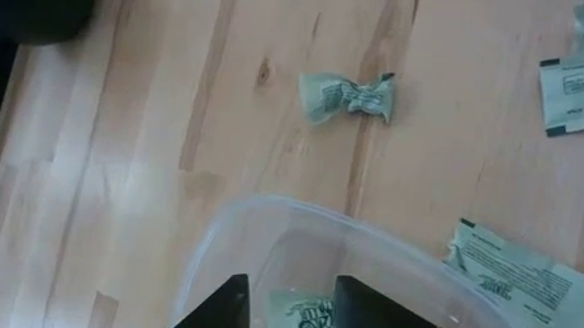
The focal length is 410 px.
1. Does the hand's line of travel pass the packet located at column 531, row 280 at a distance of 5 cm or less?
No.
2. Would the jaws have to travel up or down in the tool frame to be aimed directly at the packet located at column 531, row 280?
Down.
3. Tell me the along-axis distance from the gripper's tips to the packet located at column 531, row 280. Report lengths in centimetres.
5.7 cm.
